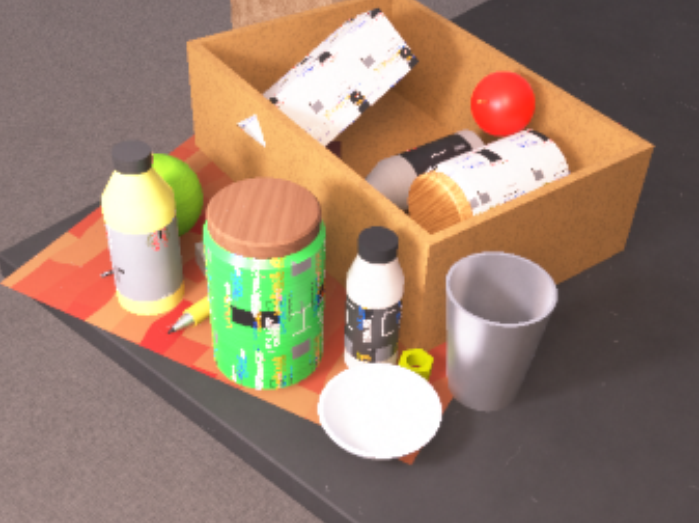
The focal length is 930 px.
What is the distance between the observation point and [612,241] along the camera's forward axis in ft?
2.85

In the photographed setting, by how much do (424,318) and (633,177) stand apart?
243mm

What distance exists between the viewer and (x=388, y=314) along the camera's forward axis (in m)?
0.71

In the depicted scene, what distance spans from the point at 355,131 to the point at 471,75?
0.14 meters

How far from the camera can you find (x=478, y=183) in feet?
2.68

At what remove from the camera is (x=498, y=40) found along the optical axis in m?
1.22

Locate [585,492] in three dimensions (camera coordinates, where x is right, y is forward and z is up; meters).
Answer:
(0.175, 0.671, -0.170)

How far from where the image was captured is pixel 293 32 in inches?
38.82

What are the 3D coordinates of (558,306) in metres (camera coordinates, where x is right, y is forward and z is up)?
(0.190, 0.827, -0.040)

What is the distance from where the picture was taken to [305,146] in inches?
31.50

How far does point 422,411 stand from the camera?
28.01 inches

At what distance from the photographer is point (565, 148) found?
0.90m

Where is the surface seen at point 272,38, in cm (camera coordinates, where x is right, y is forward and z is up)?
(-7.8, 97.5, 23.2)

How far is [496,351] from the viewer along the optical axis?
0.67m
